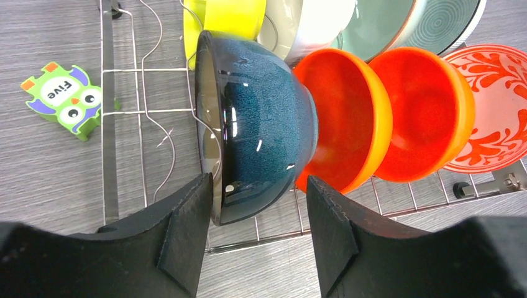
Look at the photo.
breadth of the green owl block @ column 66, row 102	0.066m
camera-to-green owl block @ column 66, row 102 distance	0.238m
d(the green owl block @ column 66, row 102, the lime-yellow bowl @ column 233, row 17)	0.172m
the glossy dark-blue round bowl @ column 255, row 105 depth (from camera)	0.122m
